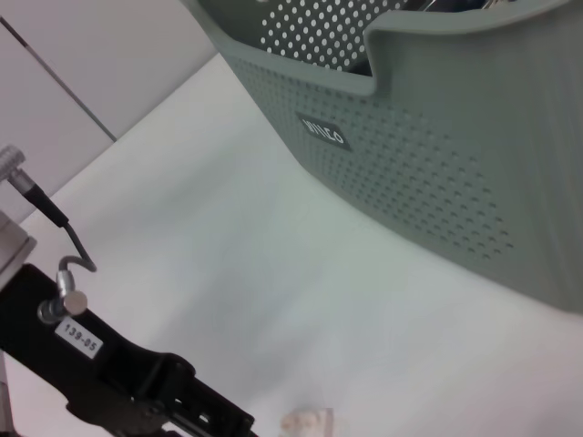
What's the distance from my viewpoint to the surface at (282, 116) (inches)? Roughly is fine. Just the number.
16
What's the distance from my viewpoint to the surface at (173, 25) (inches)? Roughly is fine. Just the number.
31
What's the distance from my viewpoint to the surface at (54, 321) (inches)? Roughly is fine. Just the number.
11
